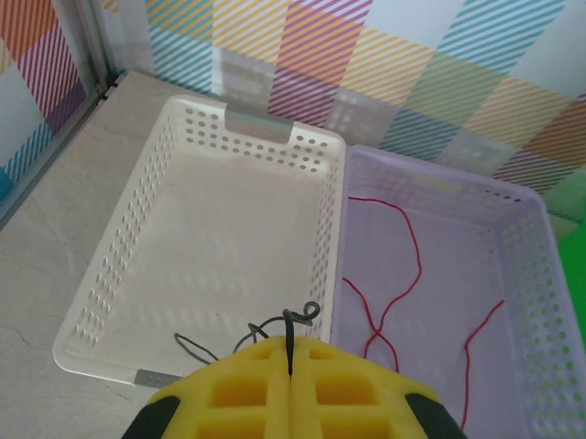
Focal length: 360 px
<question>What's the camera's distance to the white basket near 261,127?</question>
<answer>approx. 0.423 m</answer>
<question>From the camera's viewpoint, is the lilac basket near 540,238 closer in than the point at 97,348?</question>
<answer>no</answer>
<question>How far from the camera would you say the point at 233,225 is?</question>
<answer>approx. 0.427 m</answer>
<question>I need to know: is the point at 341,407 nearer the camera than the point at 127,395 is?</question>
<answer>yes</answer>
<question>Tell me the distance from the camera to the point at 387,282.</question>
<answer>approx. 0.431 m</answer>
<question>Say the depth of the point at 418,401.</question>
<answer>approx. 0.061 m</answer>
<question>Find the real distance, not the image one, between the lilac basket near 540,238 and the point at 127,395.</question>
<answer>approx. 0.475 m</answer>
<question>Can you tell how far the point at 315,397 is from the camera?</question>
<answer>approx. 0.064 m</answer>
